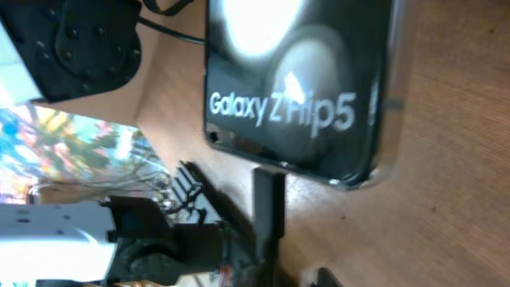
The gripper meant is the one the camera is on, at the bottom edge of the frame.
In the end effector's frame, what displacement reaches the phone seen at 309,57?
Right: 4 millimetres, then up: 66 millimetres, then back: 1 millimetre.

